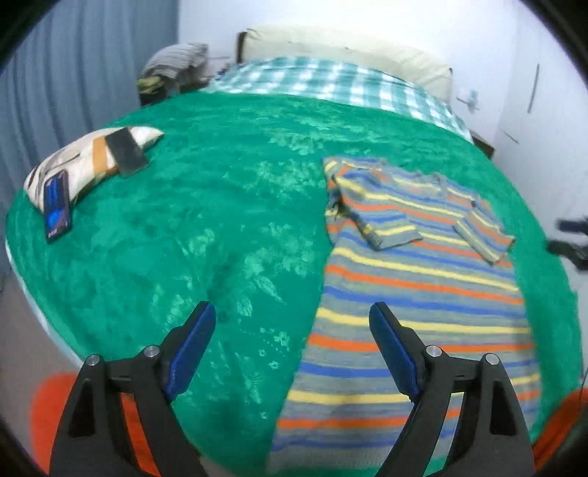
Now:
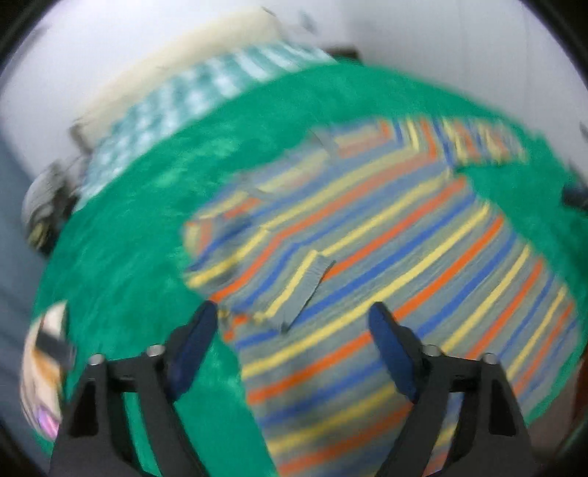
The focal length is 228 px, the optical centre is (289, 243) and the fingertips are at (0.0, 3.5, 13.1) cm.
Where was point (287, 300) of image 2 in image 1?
[386, 236]
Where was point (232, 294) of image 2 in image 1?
[354, 207]
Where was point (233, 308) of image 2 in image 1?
[352, 213]
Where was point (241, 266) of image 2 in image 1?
[365, 201]
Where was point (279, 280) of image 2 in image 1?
[386, 223]
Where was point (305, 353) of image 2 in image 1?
[383, 269]
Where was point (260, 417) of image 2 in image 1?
[329, 284]
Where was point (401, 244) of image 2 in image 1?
[462, 260]
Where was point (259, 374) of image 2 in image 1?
[347, 259]
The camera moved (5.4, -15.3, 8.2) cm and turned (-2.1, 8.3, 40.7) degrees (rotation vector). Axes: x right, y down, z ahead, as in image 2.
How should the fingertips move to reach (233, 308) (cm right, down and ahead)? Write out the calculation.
In image 1: (352, 213)
Lens distortion: small
Without the rotation = (352, 213) rotated by (2.1, -8.3, -40.7) degrees = (284, 183)
Parallax in y = 183 - 308 = -125 px
Pixels from centre = 183 - 243 = -60 px
Depth = (focal length * move down - pixels from centre * move ahead) / parallax = (228 * (-15.3) - (-60) * 8.2) / (-125) = (-3488.4 - (-492)) / (-125) = -2996.4 / (-125) = 24.0 cm
Right of the camera ~ -6.2 cm
Down from the camera ~ 7.1 cm
Offset = (right, down, depth) - fingertips = (-6.2, 7.1, 24.0) - (0.0, 3.5, 13.1) = (-6.2, 3.6, 10.9) cm
Between the fingers? no
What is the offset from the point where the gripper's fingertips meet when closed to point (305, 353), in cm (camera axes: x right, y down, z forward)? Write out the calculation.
In image 1: (383, 269)
Lens distortion: too large to triangulate
Estimated depth ~ 19.9 cm
Right of the camera ~ 1.6 cm
Down from the camera ~ 10.5 cm
Offset = (right, down, depth) - fingertips = (1.6, 10.5, 19.9) - (0.0, 3.5, 13.1) = (1.6, 7.0, 6.8) cm
Between the fingers? no
